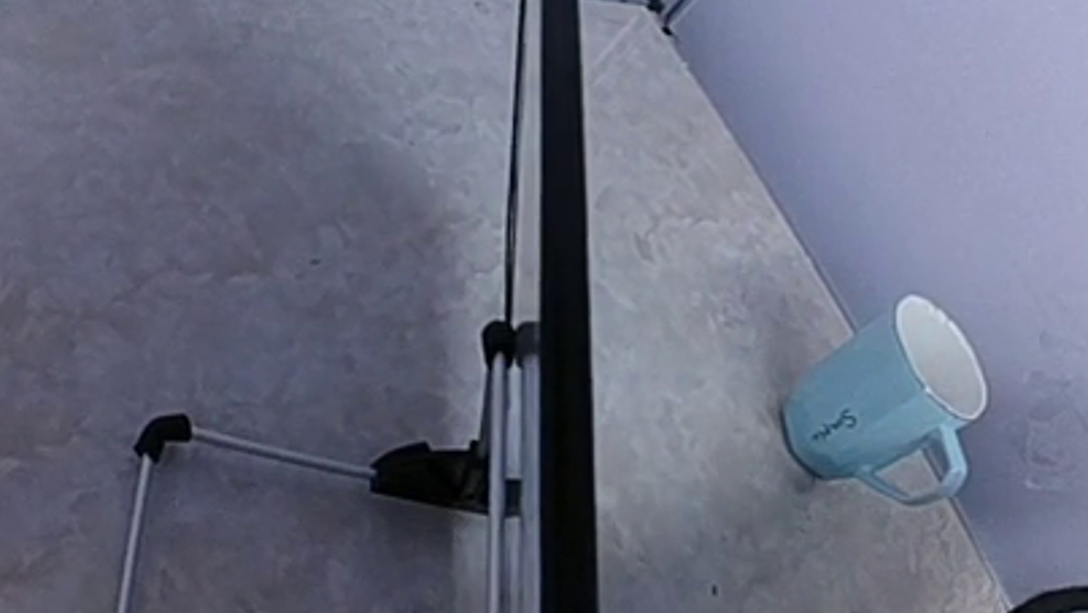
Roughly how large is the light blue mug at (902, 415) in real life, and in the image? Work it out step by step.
Real size ≈ 11.9 cm
Edges: (824, 477), (975, 358)
Apparent size = sqrt((975 - 824)^2 + (477 - 358)^2) = 192 px
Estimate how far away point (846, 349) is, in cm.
55.5
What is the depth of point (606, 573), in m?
0.46
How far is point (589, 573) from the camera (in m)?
0.10
